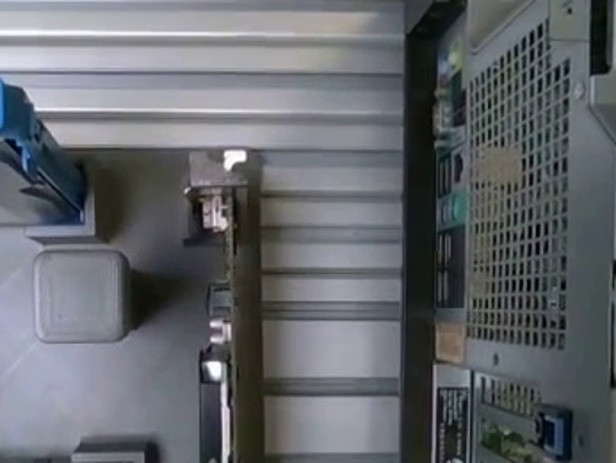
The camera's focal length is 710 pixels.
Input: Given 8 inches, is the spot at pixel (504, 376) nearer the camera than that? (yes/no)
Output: no
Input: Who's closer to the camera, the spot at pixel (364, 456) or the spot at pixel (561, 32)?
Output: the spot at pixel (561, 32)
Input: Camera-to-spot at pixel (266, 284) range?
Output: 14.3 inches
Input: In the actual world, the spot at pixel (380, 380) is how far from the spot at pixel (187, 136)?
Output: 6.3 inches
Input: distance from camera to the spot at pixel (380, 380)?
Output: 14.4 inches
